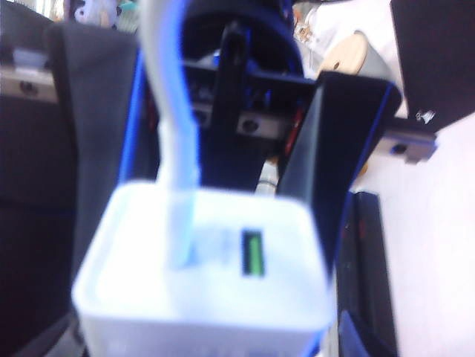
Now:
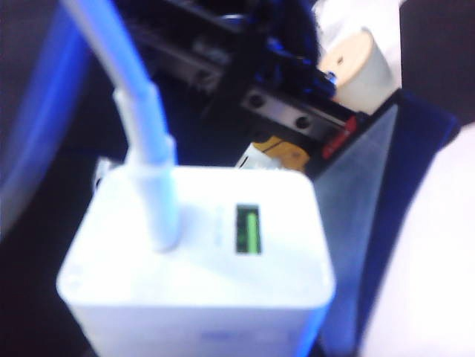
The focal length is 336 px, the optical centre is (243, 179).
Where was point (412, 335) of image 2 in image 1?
[447, 333]
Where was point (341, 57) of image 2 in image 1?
[338, 62]
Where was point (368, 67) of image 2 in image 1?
[366, 67]
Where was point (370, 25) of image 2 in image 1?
[363, 26]
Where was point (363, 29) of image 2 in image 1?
[356, 31]
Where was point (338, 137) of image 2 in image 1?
moved
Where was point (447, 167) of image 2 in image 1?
[459, 156]
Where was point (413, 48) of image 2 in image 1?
[409, 43]
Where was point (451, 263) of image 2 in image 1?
out of view
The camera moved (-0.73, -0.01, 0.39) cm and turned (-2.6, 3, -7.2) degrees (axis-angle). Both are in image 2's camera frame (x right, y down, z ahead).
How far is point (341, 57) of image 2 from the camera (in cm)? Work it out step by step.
Match in image 1: (338, 62)
Lens distortion: small
Corrected for the turn = (338, 62) rotated by (2.6, -3, 7.2) degrees = (335, 58)
Disparity in x = 335 - 341 = -6 px, too small to triangulate
Depth by eye ≈ 48.0 cm
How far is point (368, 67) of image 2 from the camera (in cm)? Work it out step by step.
Match in image 1: (366, 67)
Lens distortion: small
Corrected for the turn = (366, 67) rotated by (2.6, -3, 7.2) degrees = (362, 67)
Disparity in x = 362 - 368 = -6 px, too small to triangulate
Depth by eye ≈ 46.1 cm
